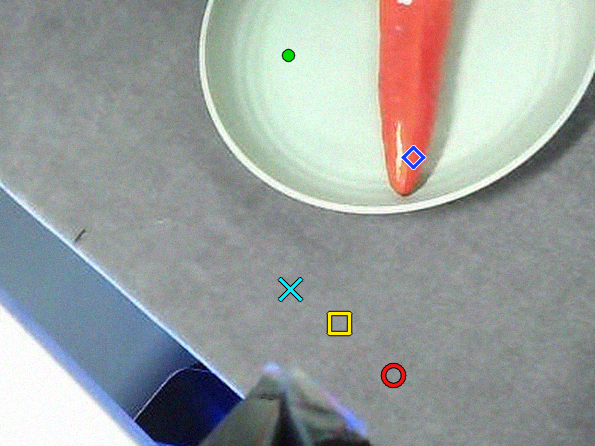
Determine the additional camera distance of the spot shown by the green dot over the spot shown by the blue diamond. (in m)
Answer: ~0.057 meters
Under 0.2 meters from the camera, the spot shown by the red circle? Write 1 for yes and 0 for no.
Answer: 0
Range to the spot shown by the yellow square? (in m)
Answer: ~0.326 meters
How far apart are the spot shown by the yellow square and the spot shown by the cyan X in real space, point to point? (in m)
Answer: ~0.031 meters
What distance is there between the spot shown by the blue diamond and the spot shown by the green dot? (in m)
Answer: ~0.104 meters
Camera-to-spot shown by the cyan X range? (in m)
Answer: ~0.338 meters
